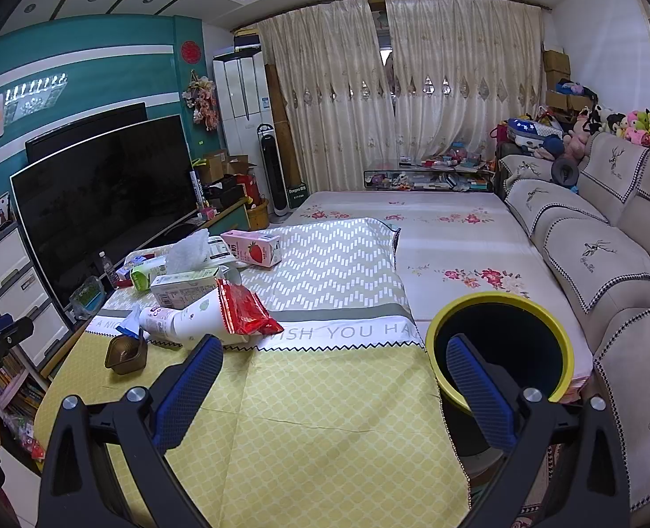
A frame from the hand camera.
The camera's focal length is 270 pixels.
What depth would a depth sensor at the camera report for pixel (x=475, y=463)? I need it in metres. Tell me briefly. Pixel (x=475, y=463) sits about 0.35 m away.
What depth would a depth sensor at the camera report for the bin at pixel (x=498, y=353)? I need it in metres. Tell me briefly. The bin at pixel (x=498, y=353) sits about 0.41 m away.
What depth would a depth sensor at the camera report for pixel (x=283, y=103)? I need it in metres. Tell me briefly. Pixel (x=283, y=103) sits about 2.62 m away.
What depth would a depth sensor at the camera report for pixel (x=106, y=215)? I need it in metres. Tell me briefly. Pixel (x=106, y=215) sits about 1.30 m away.
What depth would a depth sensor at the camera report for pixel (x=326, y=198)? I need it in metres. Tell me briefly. Pixel (x=326, y=198) sits about 2.55 m away.
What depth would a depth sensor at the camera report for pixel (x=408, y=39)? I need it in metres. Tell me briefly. Pixel (x=408, y=39) sits about 1.92 m away.
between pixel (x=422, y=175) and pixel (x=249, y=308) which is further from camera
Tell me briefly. Pixel (x=422, y=175), it's more distant.
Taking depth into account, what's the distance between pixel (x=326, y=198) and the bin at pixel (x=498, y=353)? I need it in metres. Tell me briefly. The distance is about 2.30 m.
